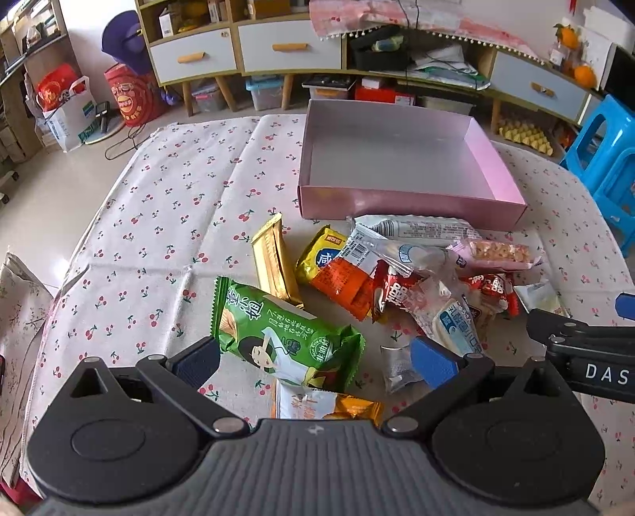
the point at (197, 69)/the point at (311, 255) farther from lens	the point at (197, 69)
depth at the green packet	19cm
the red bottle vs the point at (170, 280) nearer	red bottle not found
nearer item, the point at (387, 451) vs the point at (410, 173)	the point at (387, 451)
